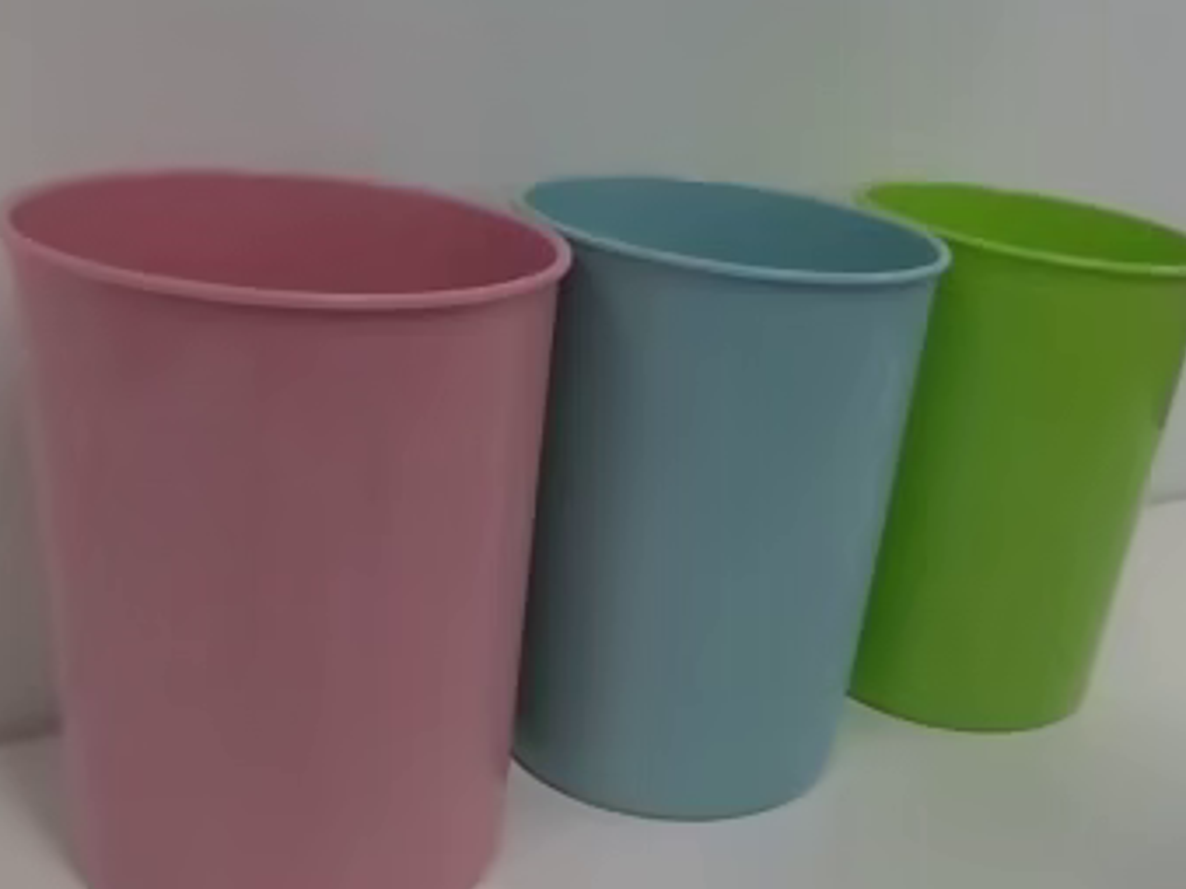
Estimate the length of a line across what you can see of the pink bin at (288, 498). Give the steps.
True span: about 14.2 cm
Edge pixels: (48, 537), (524, 595)
Apparent span = sqrt((524 - 48)^2 + (595 - 537)^2) = 480 px
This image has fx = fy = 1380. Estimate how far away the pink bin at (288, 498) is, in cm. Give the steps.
Distance = focal length * true span / apparent span = 1380 * 14.2 / 480 = 40.8 cm
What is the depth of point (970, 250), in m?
0.55
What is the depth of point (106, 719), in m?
0.41
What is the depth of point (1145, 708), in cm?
68.5
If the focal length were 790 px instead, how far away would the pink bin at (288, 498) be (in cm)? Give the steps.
Distance = focal length * true span / apparent span = 790 * 14.2 / 480 = 23.4 cm
